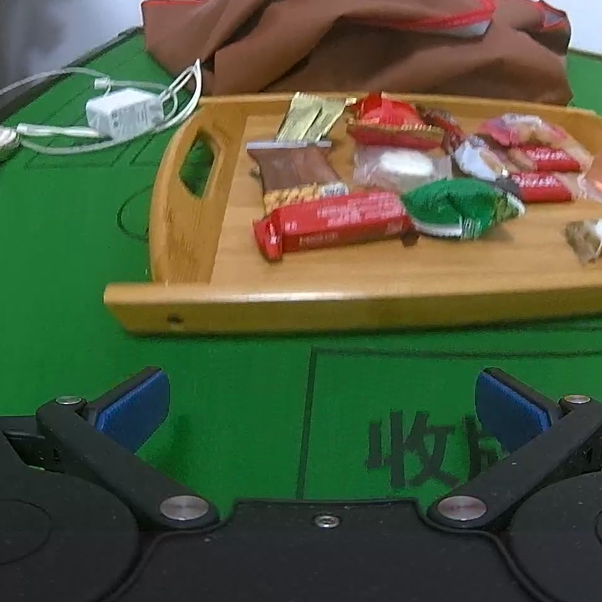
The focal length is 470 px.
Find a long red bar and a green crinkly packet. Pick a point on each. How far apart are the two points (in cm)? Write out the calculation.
Long red bar: pixel (332, 223), depth ≈ 23.8 cm
Green crinkly packet: pixel (459, 209), depth ≈ 24.2 cm
Difference in the image plane ≈ 6.7 cm
Depth difference = 24.2 - 23.8 = 0.4 cm
Total distance = sqrt(difference in the image plane^2 + depth difference^2) = sqrt(6.7^2 + 0.4^2) = 6.7 cm
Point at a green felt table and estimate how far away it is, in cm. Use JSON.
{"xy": [11, 300], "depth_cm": 22.4}
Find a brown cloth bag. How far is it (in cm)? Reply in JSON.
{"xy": [359, 28], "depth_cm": 37.2}
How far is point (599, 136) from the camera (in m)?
0.36
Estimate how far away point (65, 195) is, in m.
0.31
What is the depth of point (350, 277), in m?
0.23
